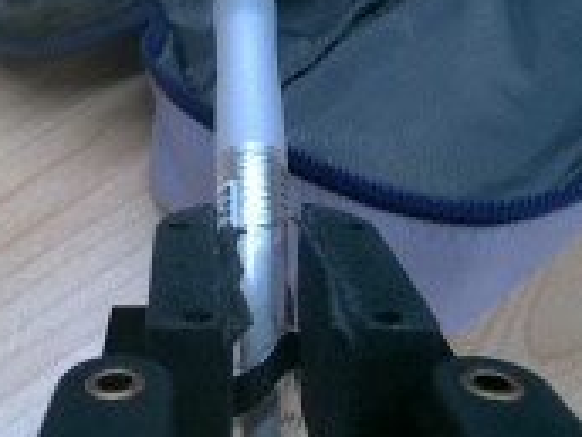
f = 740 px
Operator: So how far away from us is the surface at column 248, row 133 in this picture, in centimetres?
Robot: Approx. 11.5 centimetres
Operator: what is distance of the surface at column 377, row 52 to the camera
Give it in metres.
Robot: Approx. 0.229 metres
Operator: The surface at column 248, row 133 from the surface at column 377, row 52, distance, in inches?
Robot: Approx. 4.9 inches
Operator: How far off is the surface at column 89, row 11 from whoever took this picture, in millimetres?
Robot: Approx. 195 millimetres
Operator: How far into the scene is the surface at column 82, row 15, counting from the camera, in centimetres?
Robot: Approx. 19.5 centimetres
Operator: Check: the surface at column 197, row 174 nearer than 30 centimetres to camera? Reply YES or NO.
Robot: YES
